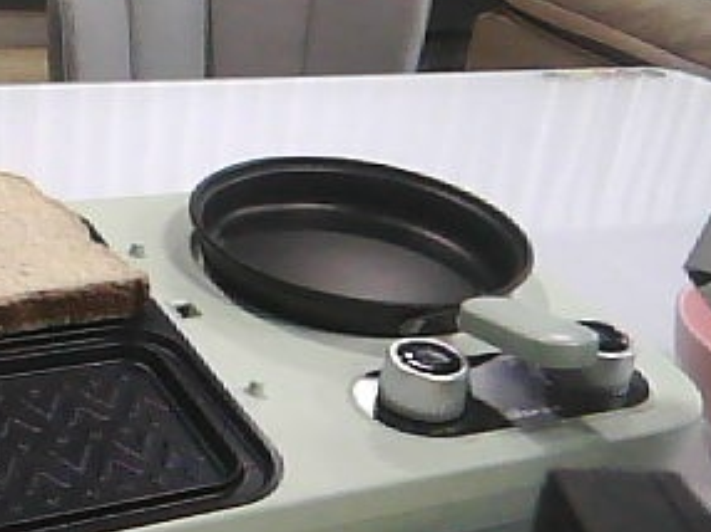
> Tell me how far it is between pixel (x=123, y=476) and pixel (x=548, y=483). I need it in meters.
roughly 0.323 meters
> distance camera pixel (x=423, y=311)
I need it in meters.
roughly 0.532 meters
> Quick one: depth of pixel (x=570, y=456) in meters?
roughly 0.484 meters
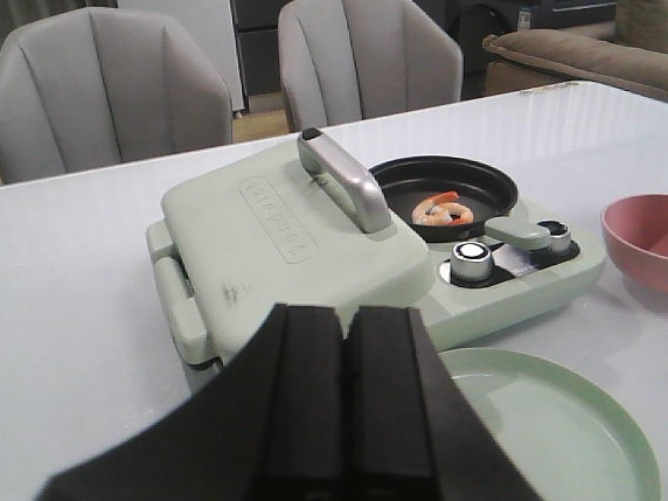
> Tell me how far it is between pixel (x=216, y=110) and pixel (x=216, y=394). I need it in meters.
roughly 1.219 meters
> distance camera pixel (x=186, y=494)
I need it in meters.
roughly 0.062 meters
> Quick one: depth of pixel (x=406, y=495) in meters?
roughly 0.070 meters
